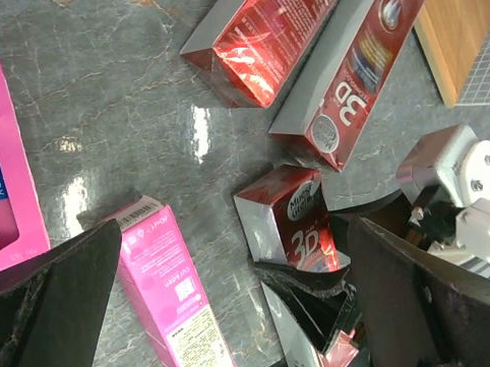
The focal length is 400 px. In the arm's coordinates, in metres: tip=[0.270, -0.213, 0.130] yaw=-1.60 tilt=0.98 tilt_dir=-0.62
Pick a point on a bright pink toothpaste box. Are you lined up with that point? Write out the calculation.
Bright pink toothpaste box: pixel (158, 274)
Spot straight below the gripper: (110, 192)
Offset right in the picture ≈ 0.014 m
Offset up in the picture ≈ -0.047 m
Picture right, in the arm's axes = (cos(yaw), sin(yaw)) = (cos(-1.60), sin(-1.60)) = (-0.029, -1.000)
Picture up, in the arm's axes = (-sin(yaw), cos(yaw)) = (1.000, -0.029)
Move = offset right * picture right + offset up * picture up = 0.014 * (-0.029, -1.000) + (-0.047) * (1.000, -0.029) = (-0.047, -0.013) m
Target = tip + move = (0.270, -0.213) + (-0.047, -0.013) = (0.223, -0.226) m
Distance to move = sqrt((-0.047)^2 + (-0.013)^2) = 0.049 m
Lined up (within 0.02 m)? 0.049 >= 0.02, so no
